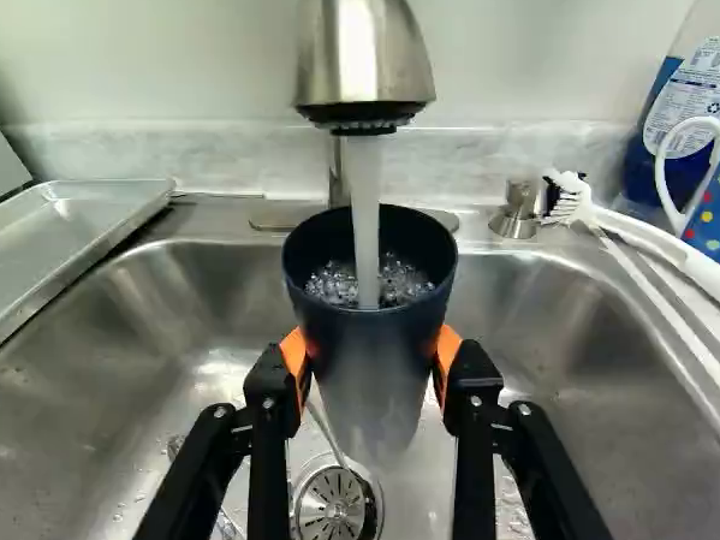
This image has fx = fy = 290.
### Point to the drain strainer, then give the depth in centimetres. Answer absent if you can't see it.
column 333, row 509, 31.8 centimeters

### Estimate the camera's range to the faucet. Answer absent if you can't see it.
8.9 centimeters.

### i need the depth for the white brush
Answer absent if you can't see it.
27.8 centimeters.

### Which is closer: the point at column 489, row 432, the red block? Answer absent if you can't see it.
absent

